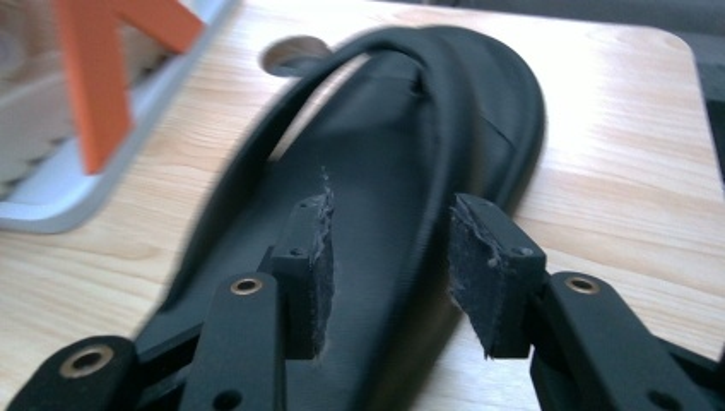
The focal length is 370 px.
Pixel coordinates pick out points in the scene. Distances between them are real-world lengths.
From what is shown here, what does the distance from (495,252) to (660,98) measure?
0.693 feet

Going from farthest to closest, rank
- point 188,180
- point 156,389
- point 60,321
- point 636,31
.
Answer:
1. point 636,31
2. point 188,180
3. point 60,321
4. point 156,389

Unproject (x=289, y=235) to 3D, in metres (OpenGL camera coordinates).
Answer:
(-0.016, -0.007, -0.081)

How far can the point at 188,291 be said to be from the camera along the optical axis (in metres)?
0.16

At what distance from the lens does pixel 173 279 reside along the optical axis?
0.17 meters

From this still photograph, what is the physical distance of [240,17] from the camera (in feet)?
0.99

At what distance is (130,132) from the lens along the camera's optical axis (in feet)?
0.70

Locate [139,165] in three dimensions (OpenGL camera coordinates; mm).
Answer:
(-129, 23, -214)

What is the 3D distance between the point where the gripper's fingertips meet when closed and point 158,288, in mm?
120

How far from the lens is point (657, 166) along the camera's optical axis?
0.18 m

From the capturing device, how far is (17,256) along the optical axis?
0.18m

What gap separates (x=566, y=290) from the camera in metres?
0.07

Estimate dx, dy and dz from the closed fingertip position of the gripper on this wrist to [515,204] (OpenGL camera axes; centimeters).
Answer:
(6.4, 0.7, -6.3)

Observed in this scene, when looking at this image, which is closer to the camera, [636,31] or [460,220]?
[460,220]

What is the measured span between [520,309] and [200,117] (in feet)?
0.73

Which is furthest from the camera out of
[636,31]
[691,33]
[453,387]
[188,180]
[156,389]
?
[691,33]

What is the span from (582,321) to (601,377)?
0.01m

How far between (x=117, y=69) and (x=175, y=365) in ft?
0.64

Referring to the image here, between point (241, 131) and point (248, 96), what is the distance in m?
0.03

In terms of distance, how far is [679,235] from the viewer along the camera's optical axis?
16.3 centimetres

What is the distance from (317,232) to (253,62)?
22.2cm

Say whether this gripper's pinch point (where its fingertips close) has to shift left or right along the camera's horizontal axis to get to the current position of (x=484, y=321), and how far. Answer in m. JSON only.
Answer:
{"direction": "right", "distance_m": 0.018}

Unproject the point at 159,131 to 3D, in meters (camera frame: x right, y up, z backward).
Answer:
(-0.126, 0.046, -0.230)

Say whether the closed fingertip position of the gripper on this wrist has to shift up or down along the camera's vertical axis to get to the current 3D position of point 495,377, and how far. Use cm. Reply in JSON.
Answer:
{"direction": "down", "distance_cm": 5.6}

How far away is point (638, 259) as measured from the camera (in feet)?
0.52

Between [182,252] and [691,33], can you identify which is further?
[691,33]

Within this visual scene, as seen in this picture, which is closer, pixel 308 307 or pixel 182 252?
pixel 308 307
